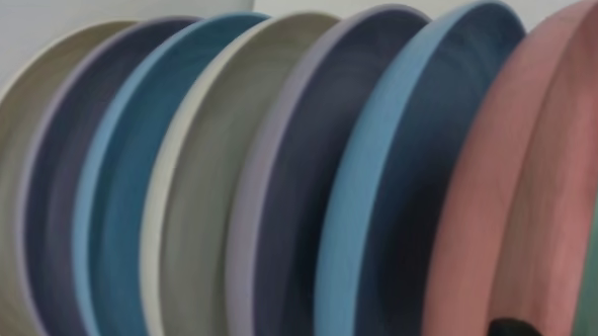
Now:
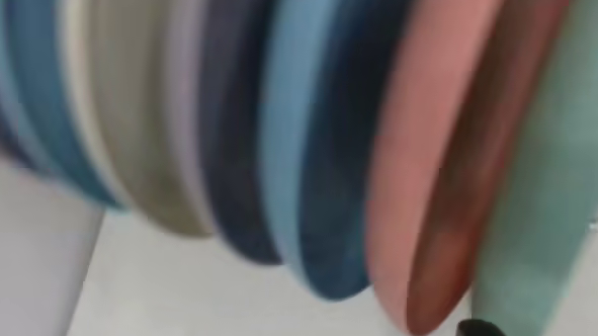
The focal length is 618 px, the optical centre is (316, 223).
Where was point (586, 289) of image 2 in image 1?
out of view
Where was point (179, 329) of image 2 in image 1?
out of view
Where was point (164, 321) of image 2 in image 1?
out of view
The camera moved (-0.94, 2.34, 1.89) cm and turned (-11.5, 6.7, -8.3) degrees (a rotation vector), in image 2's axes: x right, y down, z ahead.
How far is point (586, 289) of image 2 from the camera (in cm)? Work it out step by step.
Match in image 1: out of view, so can't triangulate
Depth by eye ≈ 33.0 cm
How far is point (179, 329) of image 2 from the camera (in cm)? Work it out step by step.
Match in image 1: out of view, so can't triangulate
Depth by eye ≈ 42.9 cm
